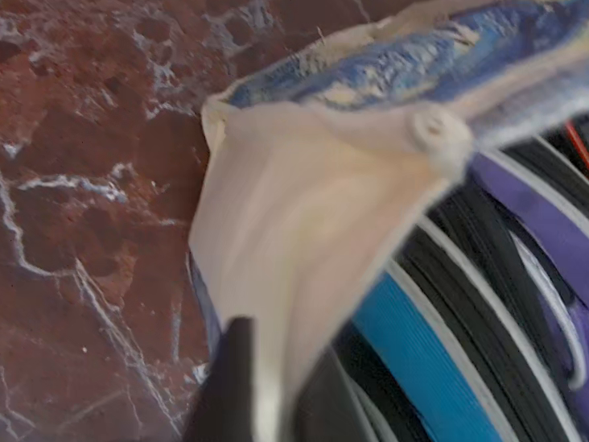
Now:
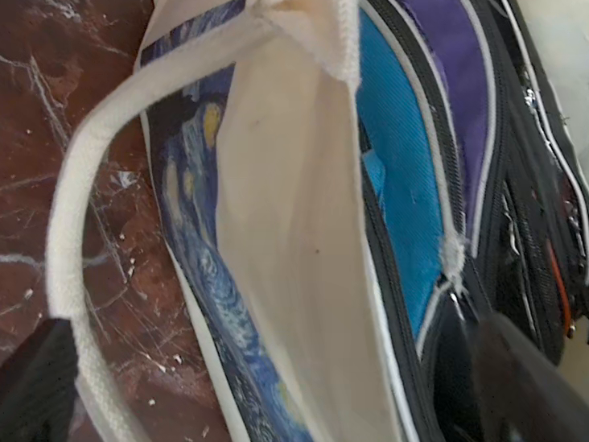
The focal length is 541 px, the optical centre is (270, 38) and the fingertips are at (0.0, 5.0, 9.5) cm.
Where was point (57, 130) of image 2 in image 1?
[116, 338]
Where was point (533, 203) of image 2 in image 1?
out of view
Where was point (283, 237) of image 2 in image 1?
out of view
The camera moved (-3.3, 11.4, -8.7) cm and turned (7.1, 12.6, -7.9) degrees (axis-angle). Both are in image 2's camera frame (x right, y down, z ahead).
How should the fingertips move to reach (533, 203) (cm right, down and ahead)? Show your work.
Match in image 1: out of view, so can't triangulate
Estimated depth: about 29.8 cm
Right of the camera: about 14.6 cm
Down from the camera: about 8.5 cm
From the fingertips = (right, down, depth) - fingertips = (14.6, 8.5, 29.8) - (0.0, 5.0, 9.5) = (14.6, 3.5, 20.3) cm
Between the fingers? no
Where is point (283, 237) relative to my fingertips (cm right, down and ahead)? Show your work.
Match in image 1: out of view, so can't triangulate
Estimated depth: about 15.1 cm
Right of the camera: about 0.4 cm
Down from the camera: about 5.2 cm
From the fingertips = (right, down, depth) - fingertips = (0.4, 5.2, 15.1) - (0.0, 5.0, 9.5) = (0.4, 0.2, 5.6) cm
Between the fingers? no
